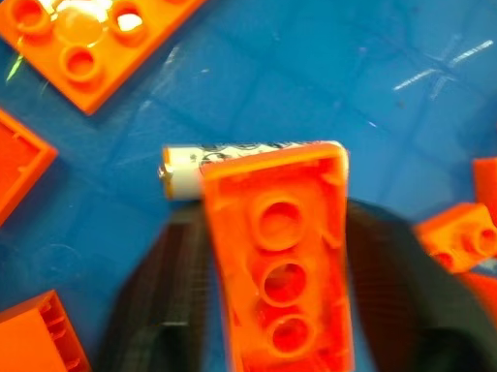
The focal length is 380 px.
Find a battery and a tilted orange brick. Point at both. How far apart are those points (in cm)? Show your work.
Battery: pixel (186, 163), depth ≈ 9.6 cm
Tilted orange brick: pixel (279, 264), depth ≈ 9.0 cm
Difference in the image plane ≈ 3.3 cm
Depth difference = 9.6 - 9.0 = 0.6 cm
Total distance = √(difference in the image plane² + depth difference²) = √(3.3² + 0.6²) = 3.4 cm
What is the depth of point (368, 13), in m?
0.122
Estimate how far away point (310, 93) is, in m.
0.116
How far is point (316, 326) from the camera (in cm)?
9.3
